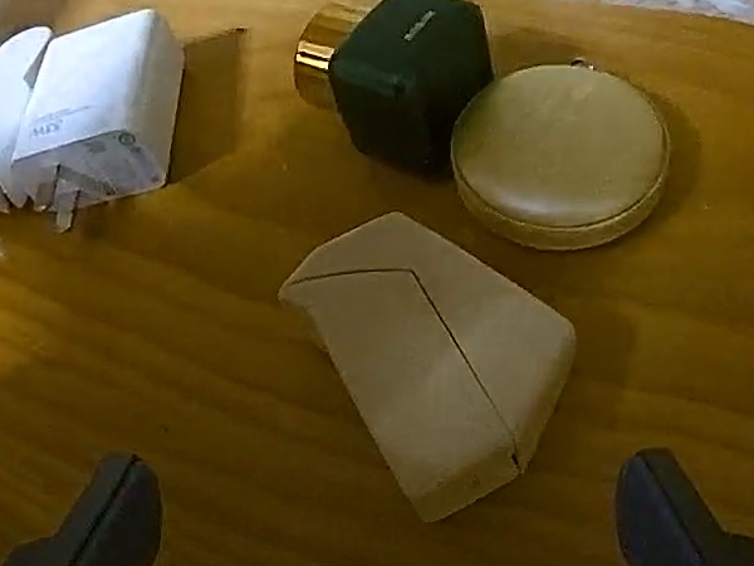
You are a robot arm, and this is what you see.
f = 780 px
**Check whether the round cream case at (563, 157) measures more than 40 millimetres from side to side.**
Yes.

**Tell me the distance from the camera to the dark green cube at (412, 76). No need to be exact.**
About 174 millimetres.

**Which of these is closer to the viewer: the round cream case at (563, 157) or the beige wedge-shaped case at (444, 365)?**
The beige wedge-shaped case.

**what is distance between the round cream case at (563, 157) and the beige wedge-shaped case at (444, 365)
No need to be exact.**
About 61 millimetres.

